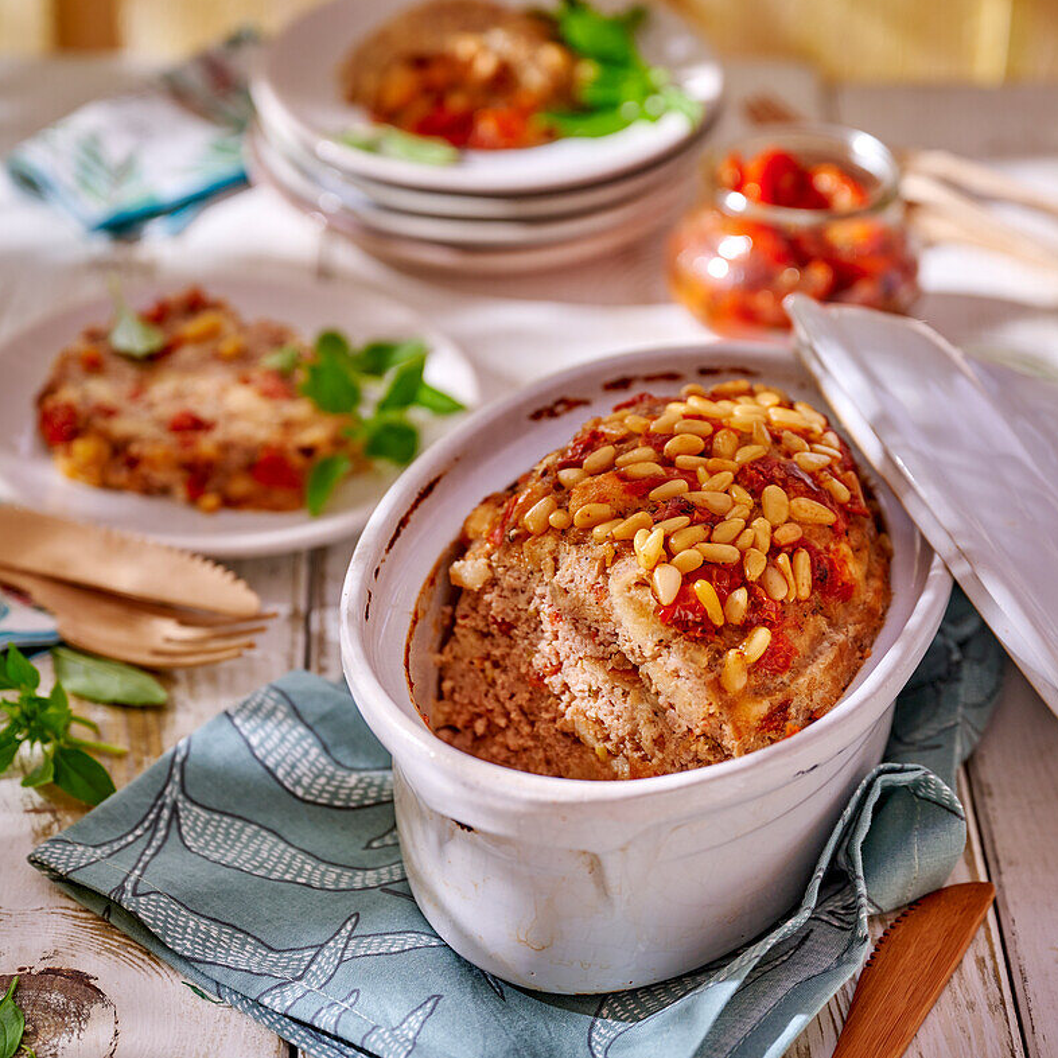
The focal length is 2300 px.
### Camera-to-jar of sun-dried tomatoes seen at [794, 232] range? In centimeters, please.
91.5

### depth of the white plate seen at [473, 172]
In centimeters, please.
98.2

### How far into the scene is the teal patterned napkin seen at [452, 1030], counting from the camera? In centimeters, please.
65.7

### Tell me if the point at [899, 800] is nearer to the camera than 40 centimeters. (Y/N)
N

### How far does the camera sit from the point at [481, 261]? In centimeters, please.
99.7

### The point at [575, 893] is how far from the camera? In centimeters, please.
64.2

### How far is the white ceramic baking dish from where the picture was taken? In centimeters, please.
62.0

